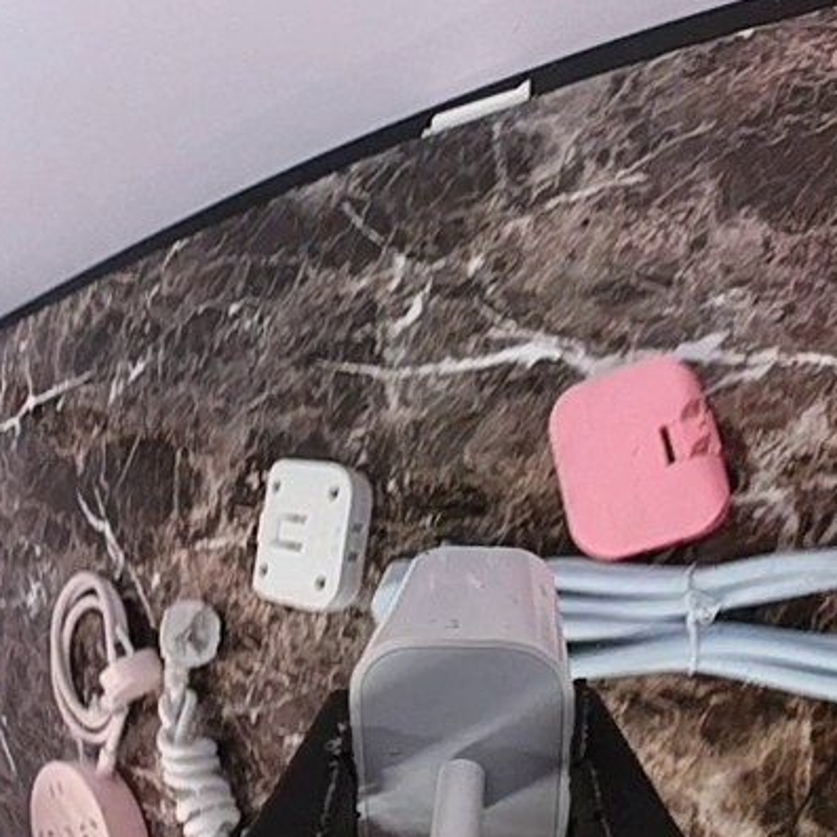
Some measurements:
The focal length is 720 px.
> Ignore everything else; how wide is the pink plug block near (635, 437)?
about 2.3 inches
> Say which is more distant from the camera: the pink plug block near (635, 437) or the white square adapter near (317, 509).
the white square adapter
> Tell me how far it is between the white square adapter near (317, 509) and the pink plug block near (635, 437).
about 5.7 inches
